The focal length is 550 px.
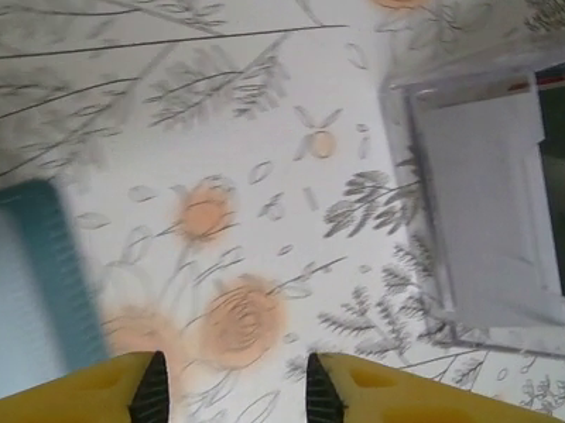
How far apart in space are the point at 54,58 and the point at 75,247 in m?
0.050

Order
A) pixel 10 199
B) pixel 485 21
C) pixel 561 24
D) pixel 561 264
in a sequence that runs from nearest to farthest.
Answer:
pixel 10 199
pixel 561 264
pixel 485 21
pixel 561 24

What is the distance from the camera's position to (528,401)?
0.268m

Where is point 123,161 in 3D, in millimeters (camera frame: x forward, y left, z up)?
(148, 44, 14)

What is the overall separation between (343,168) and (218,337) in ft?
0.233

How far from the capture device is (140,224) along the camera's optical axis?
0.503ft

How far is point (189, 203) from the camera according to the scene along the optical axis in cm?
16.1

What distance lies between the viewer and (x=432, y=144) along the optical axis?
0.194m

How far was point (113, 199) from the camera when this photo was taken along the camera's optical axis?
5.83 inches

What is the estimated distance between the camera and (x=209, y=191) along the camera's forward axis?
0.165 m

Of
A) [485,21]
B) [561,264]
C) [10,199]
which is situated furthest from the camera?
[485,21]

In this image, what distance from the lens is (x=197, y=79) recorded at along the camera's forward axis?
0.519ft

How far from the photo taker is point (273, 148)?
0.176 meters

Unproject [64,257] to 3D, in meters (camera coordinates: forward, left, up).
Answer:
(0.140, 0.057, -0.012)

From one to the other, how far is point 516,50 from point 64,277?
0.178 m

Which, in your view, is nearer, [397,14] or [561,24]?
[397,14]

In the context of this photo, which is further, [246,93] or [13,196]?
[246,93]

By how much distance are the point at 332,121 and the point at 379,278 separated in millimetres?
61

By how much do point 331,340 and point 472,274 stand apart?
5.7 centimetres

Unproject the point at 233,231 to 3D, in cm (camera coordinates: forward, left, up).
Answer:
(17.1, 1.5, -0.6)

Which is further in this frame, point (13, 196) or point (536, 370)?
point (536, 370)

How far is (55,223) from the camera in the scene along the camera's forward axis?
138mm
